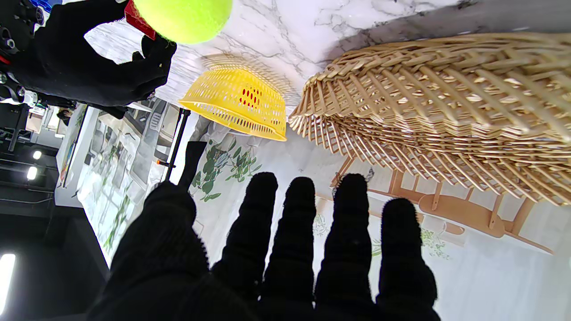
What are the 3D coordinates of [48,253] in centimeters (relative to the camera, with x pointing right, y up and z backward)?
(-387.9, -139.6, -401.7)

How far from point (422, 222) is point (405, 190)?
0.299ft

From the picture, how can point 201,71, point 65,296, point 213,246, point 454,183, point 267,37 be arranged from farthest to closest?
point 65,296
point 213,246
point 201,71
point 454,183
point 267,37

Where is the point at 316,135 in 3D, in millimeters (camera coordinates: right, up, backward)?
(51, 49, -341)

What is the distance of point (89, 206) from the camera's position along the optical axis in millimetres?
1871

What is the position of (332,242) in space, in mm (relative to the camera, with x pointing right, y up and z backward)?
(24, -34, -114)

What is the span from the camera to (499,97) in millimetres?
128

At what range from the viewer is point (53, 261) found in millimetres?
3892

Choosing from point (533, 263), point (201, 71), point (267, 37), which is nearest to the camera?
point (267, 37)

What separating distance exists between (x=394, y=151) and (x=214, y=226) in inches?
30.76

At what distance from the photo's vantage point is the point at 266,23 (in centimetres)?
22.9

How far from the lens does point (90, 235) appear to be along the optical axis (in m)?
4.030

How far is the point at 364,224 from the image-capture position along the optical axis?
0.117 metres

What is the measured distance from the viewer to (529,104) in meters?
0.118

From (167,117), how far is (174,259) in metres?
1.540

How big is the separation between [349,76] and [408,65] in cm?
4.6

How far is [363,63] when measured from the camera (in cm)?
18.0

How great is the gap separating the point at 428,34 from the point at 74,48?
31.2 centimetres

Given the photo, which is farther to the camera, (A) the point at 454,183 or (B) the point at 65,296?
(B) the point at 65,296

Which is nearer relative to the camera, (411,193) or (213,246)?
(411,193)

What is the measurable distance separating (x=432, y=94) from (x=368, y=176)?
23.43 inches

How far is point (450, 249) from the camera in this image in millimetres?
556

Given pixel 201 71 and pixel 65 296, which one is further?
pixel 65 296
